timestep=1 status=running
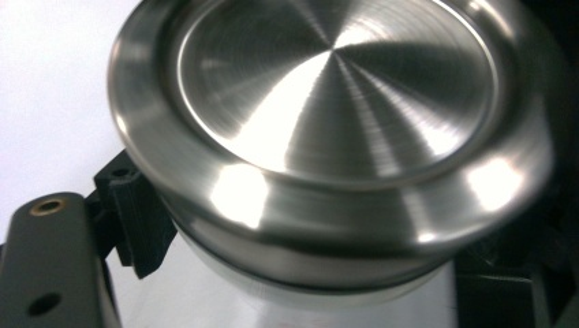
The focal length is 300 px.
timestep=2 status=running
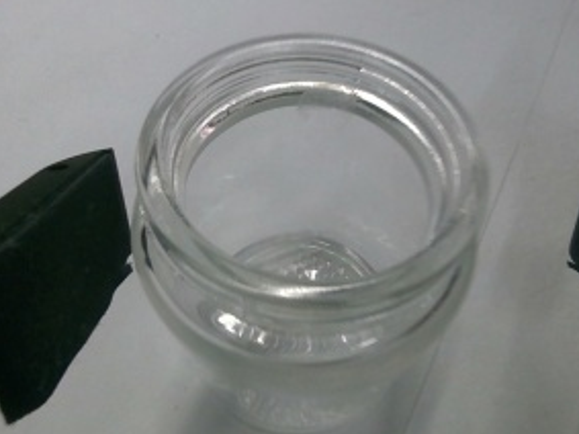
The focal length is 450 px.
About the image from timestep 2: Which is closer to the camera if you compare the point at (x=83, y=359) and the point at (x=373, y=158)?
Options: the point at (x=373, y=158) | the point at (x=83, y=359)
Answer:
the point at (x=83, y=359)
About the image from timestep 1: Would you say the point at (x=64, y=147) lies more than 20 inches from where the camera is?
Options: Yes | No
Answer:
No
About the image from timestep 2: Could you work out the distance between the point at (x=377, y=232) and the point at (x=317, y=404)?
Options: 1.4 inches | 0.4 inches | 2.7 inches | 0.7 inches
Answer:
2.7 inches
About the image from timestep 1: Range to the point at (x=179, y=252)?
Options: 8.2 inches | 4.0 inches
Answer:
8.2 inches
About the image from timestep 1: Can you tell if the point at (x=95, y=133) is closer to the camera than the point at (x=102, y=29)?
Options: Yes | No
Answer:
Yes
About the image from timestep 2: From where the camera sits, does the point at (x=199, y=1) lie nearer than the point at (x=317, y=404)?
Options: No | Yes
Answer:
No
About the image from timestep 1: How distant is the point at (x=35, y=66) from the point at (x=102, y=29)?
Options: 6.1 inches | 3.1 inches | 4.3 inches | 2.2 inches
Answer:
3.1 inches
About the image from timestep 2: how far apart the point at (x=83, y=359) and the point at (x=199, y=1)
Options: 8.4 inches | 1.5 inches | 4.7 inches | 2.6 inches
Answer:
8.4 inches
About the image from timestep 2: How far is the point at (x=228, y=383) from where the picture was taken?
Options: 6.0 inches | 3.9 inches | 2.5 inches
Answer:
6.0 inches
